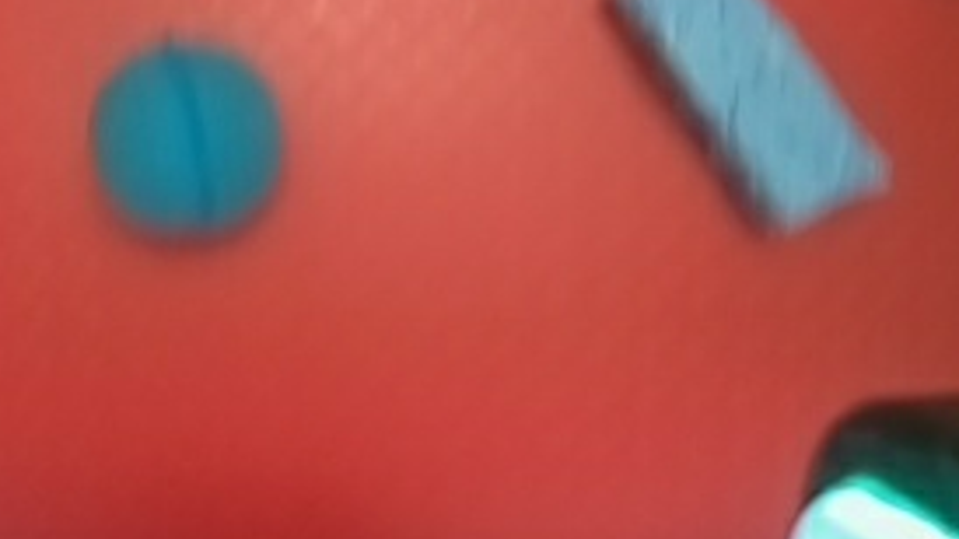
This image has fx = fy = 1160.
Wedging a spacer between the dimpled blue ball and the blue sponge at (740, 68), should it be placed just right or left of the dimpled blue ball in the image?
right
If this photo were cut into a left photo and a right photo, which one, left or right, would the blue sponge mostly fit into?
right
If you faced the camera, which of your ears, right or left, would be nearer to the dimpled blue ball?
right
